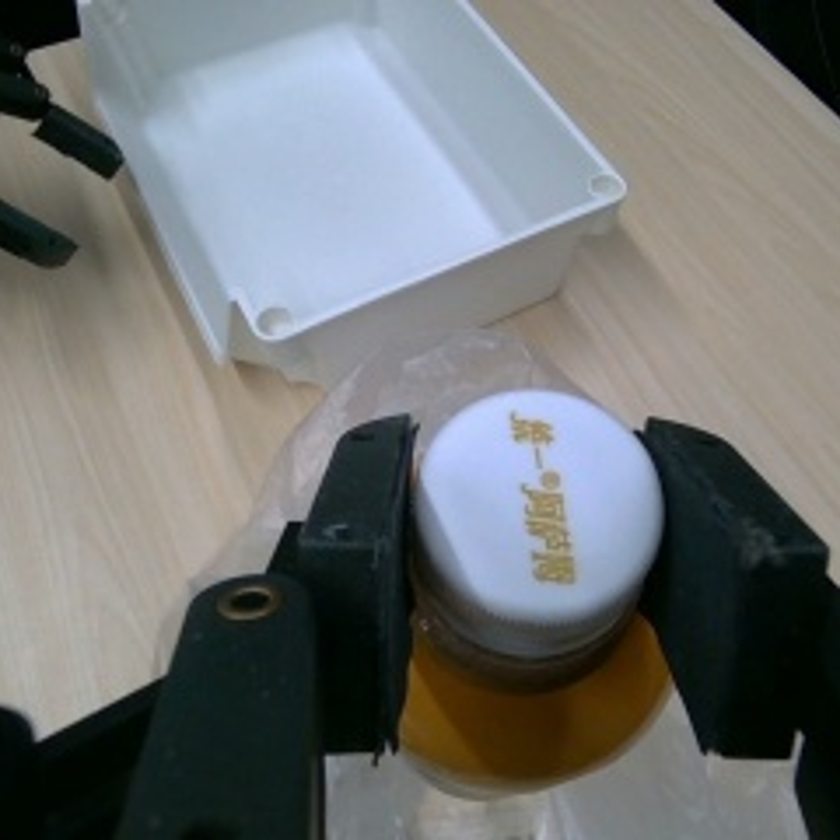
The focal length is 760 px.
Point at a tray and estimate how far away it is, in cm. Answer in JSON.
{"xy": [236, 316], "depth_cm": 34.0}
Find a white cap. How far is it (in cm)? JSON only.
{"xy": [540, 512], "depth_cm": 8.2}
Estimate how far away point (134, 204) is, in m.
0.463
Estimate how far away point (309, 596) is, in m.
0.069
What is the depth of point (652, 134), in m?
0.505
